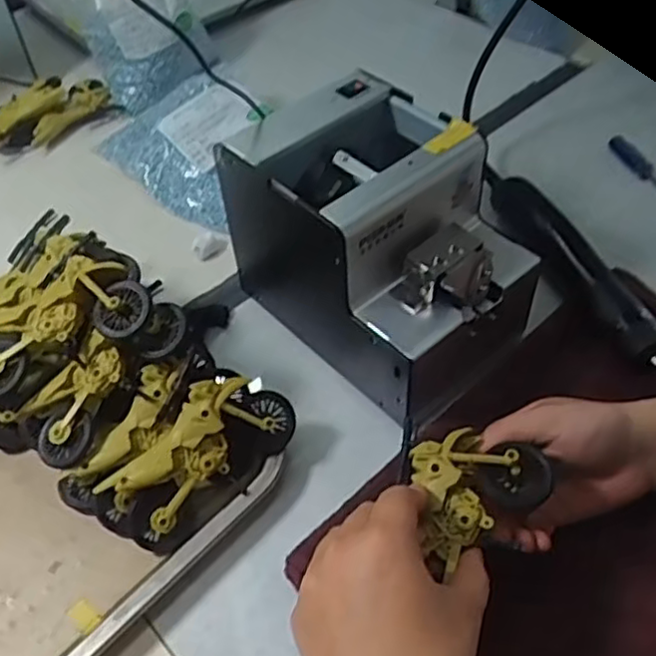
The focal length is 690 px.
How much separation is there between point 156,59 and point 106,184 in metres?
0.14

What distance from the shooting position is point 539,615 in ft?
1.23

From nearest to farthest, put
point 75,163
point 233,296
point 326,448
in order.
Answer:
point 326,448 < point 233,296 < point 75,163

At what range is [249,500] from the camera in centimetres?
41.4

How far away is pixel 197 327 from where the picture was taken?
521 mm

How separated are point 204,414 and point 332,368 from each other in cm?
11.2

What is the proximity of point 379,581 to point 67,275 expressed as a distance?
0.27 metres

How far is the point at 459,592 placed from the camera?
30.2 centimetres

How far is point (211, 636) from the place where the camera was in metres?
0.39

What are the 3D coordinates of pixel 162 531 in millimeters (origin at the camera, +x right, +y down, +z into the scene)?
(-96, 118, 403)

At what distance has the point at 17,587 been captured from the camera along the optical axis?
40.5cm

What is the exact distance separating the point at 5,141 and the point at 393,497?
57.2 cm

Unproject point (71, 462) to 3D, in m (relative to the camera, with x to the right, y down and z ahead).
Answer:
(-0.151, 0.079, 0.407)

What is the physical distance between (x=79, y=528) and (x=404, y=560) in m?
0.23

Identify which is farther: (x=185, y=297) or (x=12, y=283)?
(x=185, y=297)

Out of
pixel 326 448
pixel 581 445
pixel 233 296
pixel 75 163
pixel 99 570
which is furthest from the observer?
pixel 75 163

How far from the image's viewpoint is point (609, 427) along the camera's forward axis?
1.207ft

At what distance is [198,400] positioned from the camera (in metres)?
0.41

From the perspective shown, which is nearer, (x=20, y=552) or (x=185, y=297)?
(x=20, y=552)

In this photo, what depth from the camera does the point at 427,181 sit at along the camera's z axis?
0.41 metres

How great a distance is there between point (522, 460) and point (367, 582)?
12.9 centimetres

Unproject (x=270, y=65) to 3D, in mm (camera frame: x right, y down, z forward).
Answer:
(-62, -286, 756)

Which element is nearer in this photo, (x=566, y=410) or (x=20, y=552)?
(x=566, y=410)
